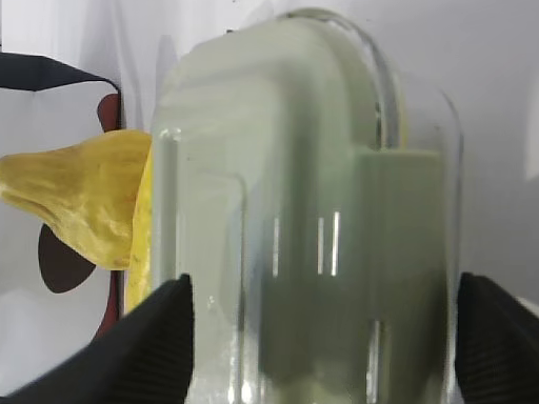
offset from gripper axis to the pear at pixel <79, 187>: 4.4 inches to the left and 0.9 inches down.
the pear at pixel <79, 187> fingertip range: 6.8 inches.
